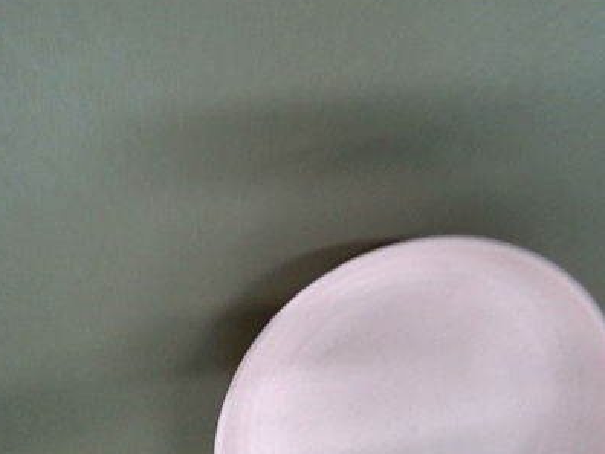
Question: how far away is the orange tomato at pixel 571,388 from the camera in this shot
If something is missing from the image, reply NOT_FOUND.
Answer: NOT_FOUND

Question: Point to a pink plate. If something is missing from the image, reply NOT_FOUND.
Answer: 423,424

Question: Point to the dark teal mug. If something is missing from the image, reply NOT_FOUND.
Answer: NOT_FOUND

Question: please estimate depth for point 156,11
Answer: Roughly 0.240 m

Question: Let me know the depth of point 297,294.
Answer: Roughly 0.272 m

